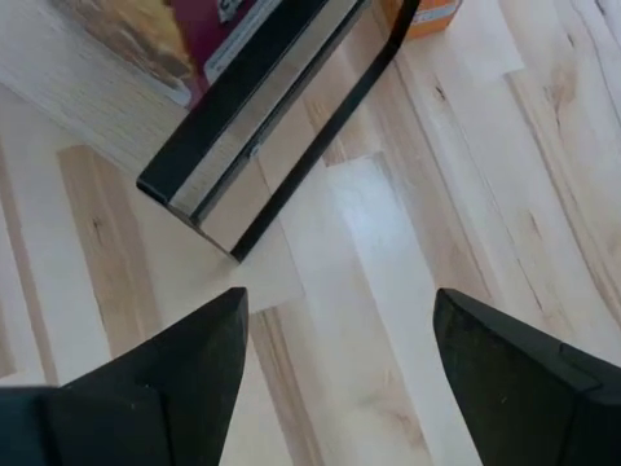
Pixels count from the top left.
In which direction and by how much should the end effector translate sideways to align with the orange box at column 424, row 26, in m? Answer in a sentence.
Lining my fingers up with the orange box at column 424, row 26 takes a sideways move of 0.078 meters to the right.
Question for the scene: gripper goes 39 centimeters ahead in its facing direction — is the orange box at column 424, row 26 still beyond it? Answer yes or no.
No
